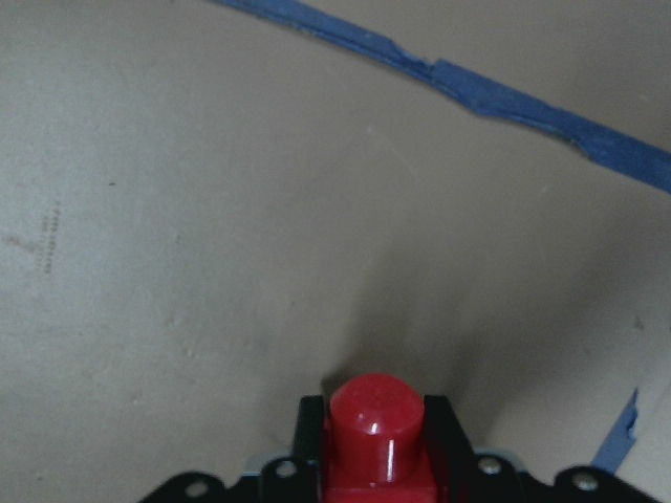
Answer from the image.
Q: How far is pixel (326, 305) from where the picture was taken?
A: 14.8cm
Q: Estimate, in the real 3D scene, the distance from pixel (603, 259) to pixel (607, 55).
A: 5.7cm
Q: Need depth of pixel (607, 55) from the camera.
A: 12.7cm
Q: Checking: how far is pixel (609, 369) from pixel (626, 332)?
A: 1.3cm
Q: Depth order question: does pixel (261, 21) come after pixel (626, 332) going away from the camera? Return a boolean.
A: false
Q: What distance is pixel (609, 369) from the camera at?
A: 15.4cm
Q: How far is pixel (261, 21) to pixel (326, 305)?
A: 8.1cm
